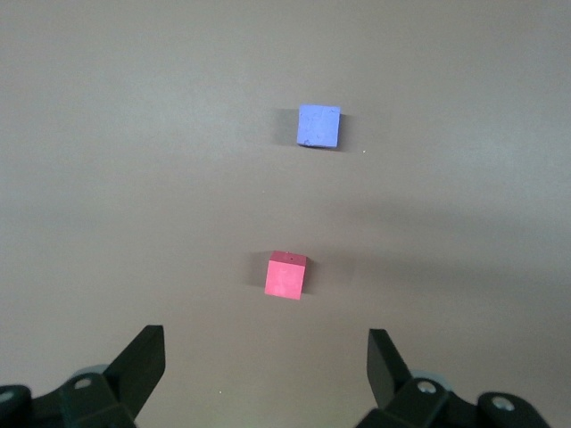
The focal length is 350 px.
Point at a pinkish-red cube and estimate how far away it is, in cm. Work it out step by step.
Position in the image: (285, 275)
Endpoints: (281, 297), (289, 252)
Size in pixels = √((289 - 281)² + (297 - 252)²) = 46 px
Real size ≈ 7.8 cm
Depth = focal length × real size / size in pixels = 350 × 7.8 / 46 = 59.3 cm
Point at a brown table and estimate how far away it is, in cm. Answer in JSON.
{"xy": [107, 133], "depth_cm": 60.5}
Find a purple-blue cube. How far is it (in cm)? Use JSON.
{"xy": [319, 126], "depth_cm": 52.4}
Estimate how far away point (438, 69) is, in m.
0.55
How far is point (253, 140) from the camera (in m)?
0.59
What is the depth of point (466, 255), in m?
0.60
